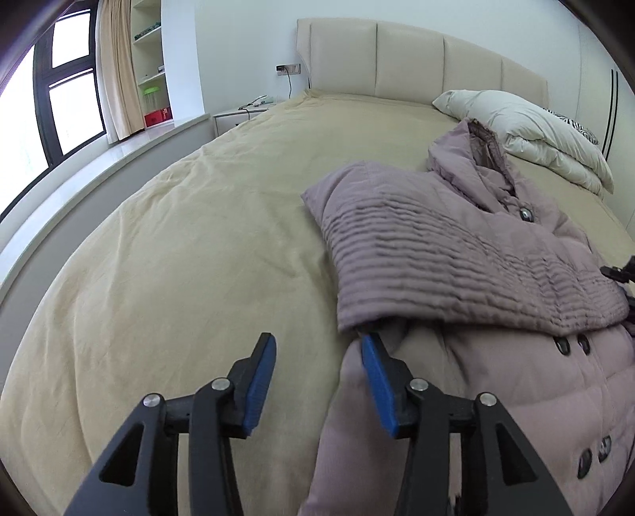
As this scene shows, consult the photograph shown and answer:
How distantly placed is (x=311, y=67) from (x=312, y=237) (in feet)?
5.228

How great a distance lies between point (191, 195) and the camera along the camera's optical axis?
0.288 metres

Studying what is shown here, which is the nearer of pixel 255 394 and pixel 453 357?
pixel 255 394

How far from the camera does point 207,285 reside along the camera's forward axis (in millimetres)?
174

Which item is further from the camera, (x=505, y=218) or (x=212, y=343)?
(x=505, y=218)

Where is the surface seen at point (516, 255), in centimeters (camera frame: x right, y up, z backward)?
(16.9, 1.7, -15.7)

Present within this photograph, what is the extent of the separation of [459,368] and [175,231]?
0.282 metres

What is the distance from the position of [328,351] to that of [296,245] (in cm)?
9.9

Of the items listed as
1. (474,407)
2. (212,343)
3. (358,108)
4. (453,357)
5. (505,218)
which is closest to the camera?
(474,407)

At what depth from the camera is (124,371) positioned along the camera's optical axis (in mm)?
118

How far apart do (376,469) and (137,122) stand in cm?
230.7

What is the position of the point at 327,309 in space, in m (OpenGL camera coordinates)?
(0.006, -0.022, -0.161)

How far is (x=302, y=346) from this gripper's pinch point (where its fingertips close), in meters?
0.017

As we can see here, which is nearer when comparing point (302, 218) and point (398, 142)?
point (302, 218)

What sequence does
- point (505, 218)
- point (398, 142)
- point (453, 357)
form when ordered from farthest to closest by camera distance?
1. point (398, 142)
2. point (505, 218)
3. point (453, 357)

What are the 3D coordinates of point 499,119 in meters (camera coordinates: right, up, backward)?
(0.662, 0.571, -0.566)

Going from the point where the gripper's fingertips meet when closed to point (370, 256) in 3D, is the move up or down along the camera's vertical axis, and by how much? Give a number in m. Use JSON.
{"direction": "up", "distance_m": 0.046}

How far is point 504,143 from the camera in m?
0.586

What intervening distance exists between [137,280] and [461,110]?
4.440 feet

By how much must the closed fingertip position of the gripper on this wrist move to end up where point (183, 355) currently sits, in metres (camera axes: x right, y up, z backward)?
(-0.085, -0.016, -0.002)

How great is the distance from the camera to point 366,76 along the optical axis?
110.1 centimetres

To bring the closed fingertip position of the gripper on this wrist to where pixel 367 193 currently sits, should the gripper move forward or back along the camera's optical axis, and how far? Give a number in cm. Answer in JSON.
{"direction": "forward", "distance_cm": 4.5}

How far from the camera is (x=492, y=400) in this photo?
0.198 ft

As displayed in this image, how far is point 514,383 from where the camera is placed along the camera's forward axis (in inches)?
4.07

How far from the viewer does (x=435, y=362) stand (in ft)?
0.369

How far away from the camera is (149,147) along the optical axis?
2.937 ft

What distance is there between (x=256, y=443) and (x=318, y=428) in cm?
3.4
